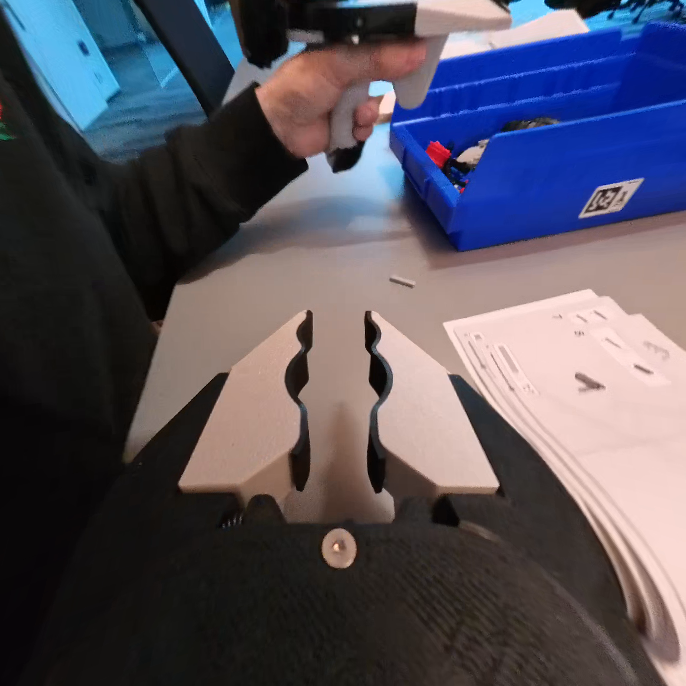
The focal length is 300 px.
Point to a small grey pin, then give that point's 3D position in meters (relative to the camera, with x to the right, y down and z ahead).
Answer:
[402,281], at (0.053, -0.056, 0.269)

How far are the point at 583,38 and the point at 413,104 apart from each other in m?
0.27

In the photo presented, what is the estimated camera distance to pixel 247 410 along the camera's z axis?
80 millimetres

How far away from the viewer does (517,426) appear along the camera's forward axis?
17.5 centimetres

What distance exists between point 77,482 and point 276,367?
0.17 metres

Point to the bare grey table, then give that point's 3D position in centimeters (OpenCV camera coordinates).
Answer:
(291, 261), at (-5.4, -8.3, 30.5)

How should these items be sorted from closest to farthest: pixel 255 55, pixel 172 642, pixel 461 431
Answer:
1. pixel 172 642
2. pixel 461 431
3. pixel 255 55

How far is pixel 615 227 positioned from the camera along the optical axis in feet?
0.95

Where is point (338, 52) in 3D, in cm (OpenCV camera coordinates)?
(-0.3, -20.4, 20.8)

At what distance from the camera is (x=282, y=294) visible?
10.97 inches

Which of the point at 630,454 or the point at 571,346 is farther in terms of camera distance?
the point at 571,346

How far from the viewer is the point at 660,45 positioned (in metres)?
0.32

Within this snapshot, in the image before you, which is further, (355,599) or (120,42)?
(120,42)

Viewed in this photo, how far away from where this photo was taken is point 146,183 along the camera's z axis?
260 millimetres

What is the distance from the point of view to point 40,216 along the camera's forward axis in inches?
6.80

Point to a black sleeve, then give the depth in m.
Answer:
[160,207], 0.262 m

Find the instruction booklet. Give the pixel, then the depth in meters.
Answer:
(560, 408), 0.182 meters

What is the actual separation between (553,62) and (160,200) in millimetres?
454

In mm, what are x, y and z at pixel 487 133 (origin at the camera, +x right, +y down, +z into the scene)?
(184, -268, 383)

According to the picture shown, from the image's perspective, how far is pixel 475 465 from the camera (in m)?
0.07

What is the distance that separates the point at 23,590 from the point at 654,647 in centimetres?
27.9
